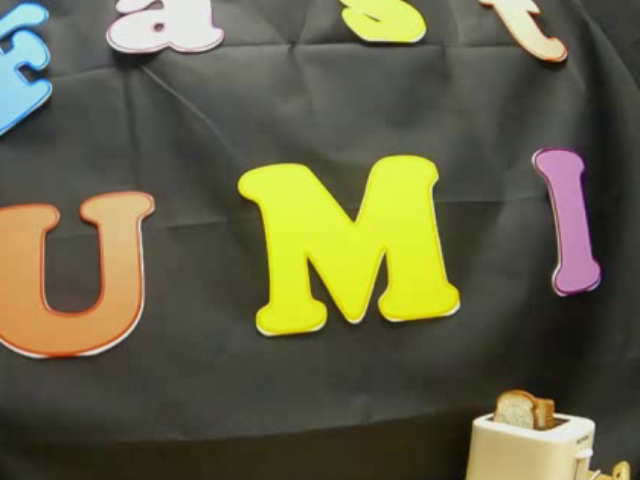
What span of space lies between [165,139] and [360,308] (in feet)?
1.404

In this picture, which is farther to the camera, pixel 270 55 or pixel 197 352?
pixel 270 55

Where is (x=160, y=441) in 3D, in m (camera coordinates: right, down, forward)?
(-0.213, 0.328, 0.608)

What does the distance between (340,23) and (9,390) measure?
93.1 cm

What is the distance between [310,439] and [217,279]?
0.307 meters

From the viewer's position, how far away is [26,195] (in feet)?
2.205

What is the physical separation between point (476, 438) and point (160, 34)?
0.932 metres

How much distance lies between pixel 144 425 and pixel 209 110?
0.576 meters

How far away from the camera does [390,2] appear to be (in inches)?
34.64

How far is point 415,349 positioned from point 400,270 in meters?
0.137

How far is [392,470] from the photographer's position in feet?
2.355

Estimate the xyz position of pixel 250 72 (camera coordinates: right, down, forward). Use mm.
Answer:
(-93, -331, 800)

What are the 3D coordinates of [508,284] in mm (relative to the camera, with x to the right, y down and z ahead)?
(332, 65, 786)

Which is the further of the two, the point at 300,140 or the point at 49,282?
the point at 300,140

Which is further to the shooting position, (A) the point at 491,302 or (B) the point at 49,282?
(A) the point at 491,302

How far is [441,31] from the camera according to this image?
887 millimetres

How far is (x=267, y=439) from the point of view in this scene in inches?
25.72

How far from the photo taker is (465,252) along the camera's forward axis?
780mm

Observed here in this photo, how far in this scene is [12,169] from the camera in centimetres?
68.4

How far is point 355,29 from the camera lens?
85.2 cm

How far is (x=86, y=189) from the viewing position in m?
0.698
